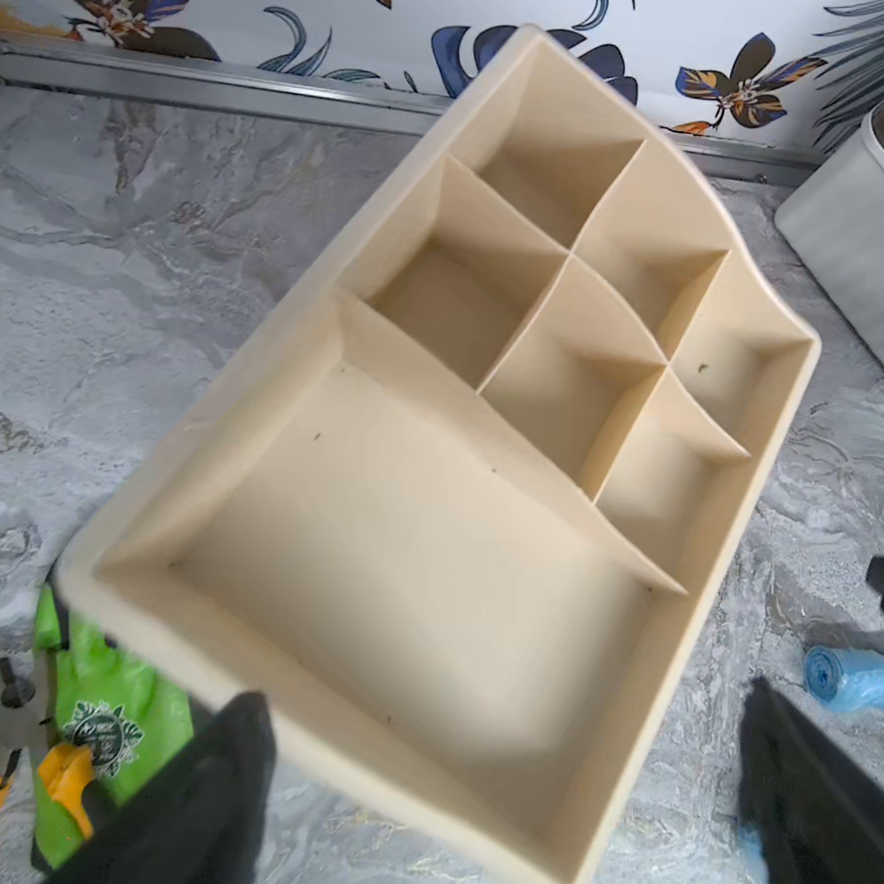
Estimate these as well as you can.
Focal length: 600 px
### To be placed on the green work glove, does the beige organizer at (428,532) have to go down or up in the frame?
down

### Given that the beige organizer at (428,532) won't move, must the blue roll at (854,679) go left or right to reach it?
left

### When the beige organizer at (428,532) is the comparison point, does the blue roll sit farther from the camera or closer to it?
farther

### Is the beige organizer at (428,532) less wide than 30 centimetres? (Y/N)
Y.

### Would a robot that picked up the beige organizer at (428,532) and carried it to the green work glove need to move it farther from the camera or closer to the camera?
farther

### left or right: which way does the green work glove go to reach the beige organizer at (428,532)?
right

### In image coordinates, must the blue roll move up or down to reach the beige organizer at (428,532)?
up

